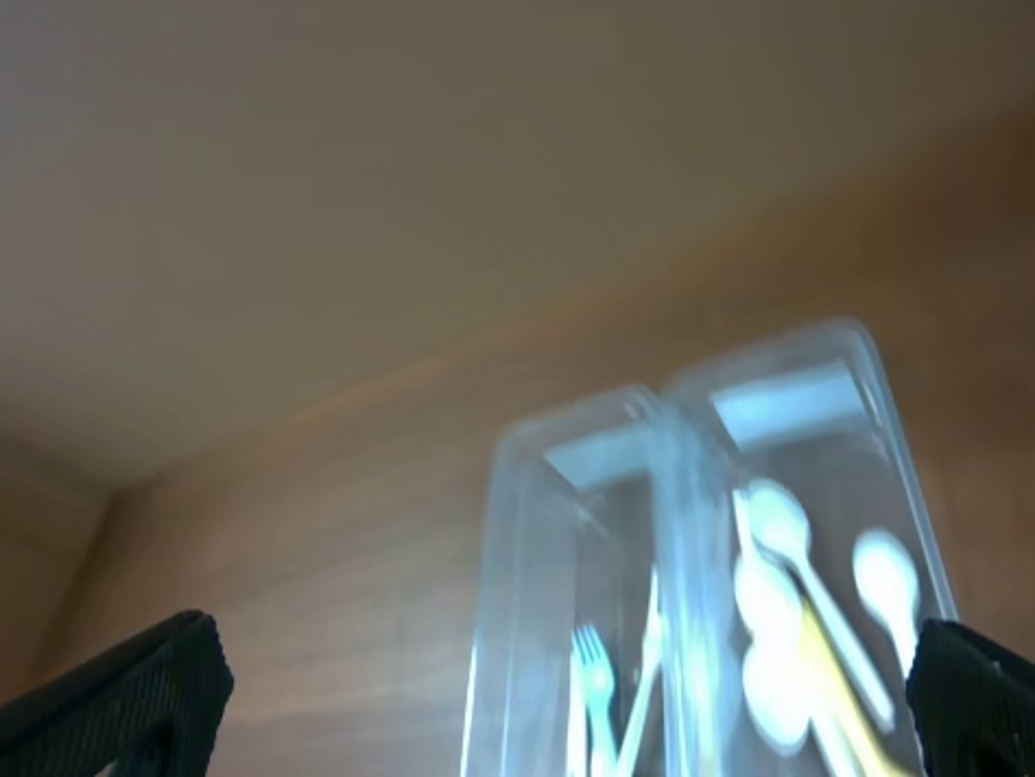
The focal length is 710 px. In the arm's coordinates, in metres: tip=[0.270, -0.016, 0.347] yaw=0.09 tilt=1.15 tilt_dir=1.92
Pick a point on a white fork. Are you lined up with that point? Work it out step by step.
White fork: at (597, 666)
Where the gripper would land if lowered vertically: below the picture
Offset right in the picture ≈ -0.185 m
Offset up in the picture ≈ 0.112 m
Picture right, in the arm's axes = (cos(yaw), sin(yaw)) = (cos(0.09), sin(0.09)) = (0.996, 0.090)
Picture up, in the arm's axes = (-sin(yaw), cos(yaw)) = (-0.090, 0.996)
Move = offset right × picture right + offset up × picture up = -0.185 × (0.996, 0.090) + 0.112 × (-0.090, 0.996) = (-0.194, 0.095) m
Goal = tip + move = (0.270, -0.016) + (-0.194, 0.095) = (0.076, 0.079) m
Distance to move = √((-0.194)² + 0.095²) = 0.216 m
Lined up (within 0.02 m)? 0.216 ≥ 0.02, so no
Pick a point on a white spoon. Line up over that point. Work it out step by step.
White spoon: at (887, 577)
Where the gripper would land if lowered vertically: below the picture
Offset right in the picture ≈ 0.011 m
Offset up in the picture ≈ 0.135 m
Picture right, in the arm's axes = (cos(yaw), sin(yaw)) = (cos(0.09), sin(0.09)) = (0.996, 0.090)
Picture up, in the arm's axes = (-sin(yaw), cos(yaw)) = (-0.090, 0.996)
Move = offset right × picture right + offset up × picture up = 0.011 × (0.996, 0.090) + 0.135 × (-0.090, 0.996) = (-0.001, 0.135) m
Goal = tip + move = (0.270, -0.016) + (-0.001, 0.135) = (0.269, 0.119) m
Distance to move = √((-0.001)² + 0.135²) = 0.135 m
Lined up before the move (within 0.02 m)? 0.135 ≥ 0.02, so no
